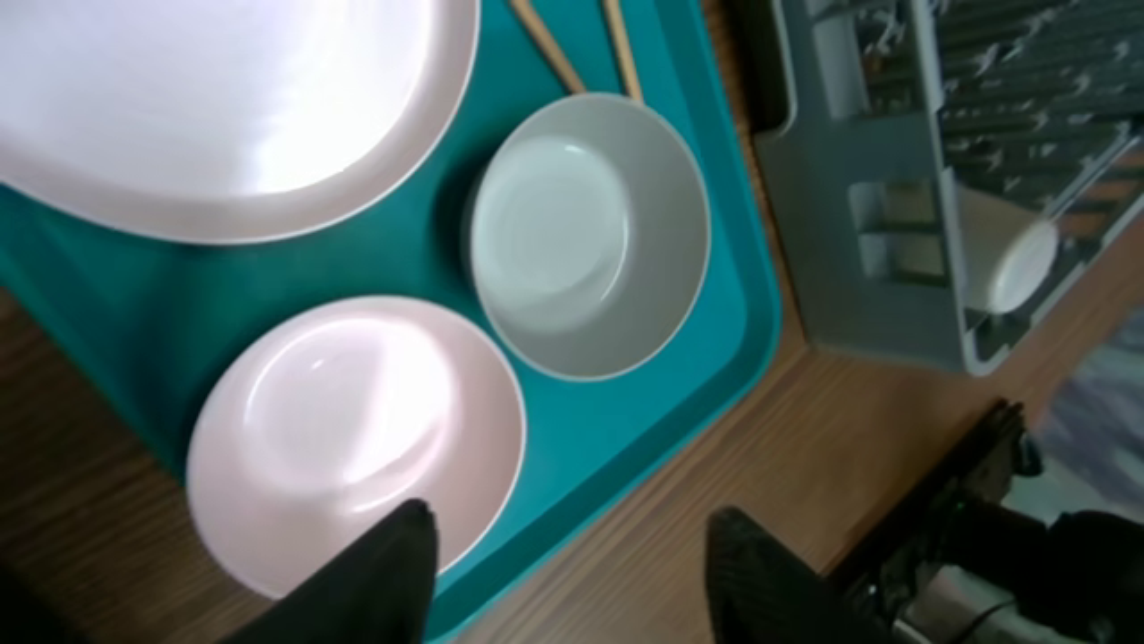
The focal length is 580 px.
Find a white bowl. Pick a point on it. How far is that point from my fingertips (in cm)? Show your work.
Where the fingertips would meet: at (568, 530), depth ≈ 9.5 cm
White bowl: at (590, 229), depth ≈ 29.0 cm
Ahead = object depth − fingertip depth = 29.0 − 9.5 = 19.5 cm
Right of the fingertips ≈ 0.9 cm
Down from the fingertips ≈ -8.1 cm
Straight-line distance = √(ahead² + right² + down²) = √(19.5² + 0.9² + (-8.1)²) = 21.1 cm
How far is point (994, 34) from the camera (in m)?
0.408
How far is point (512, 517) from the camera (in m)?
0.304
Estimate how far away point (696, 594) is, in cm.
39.1
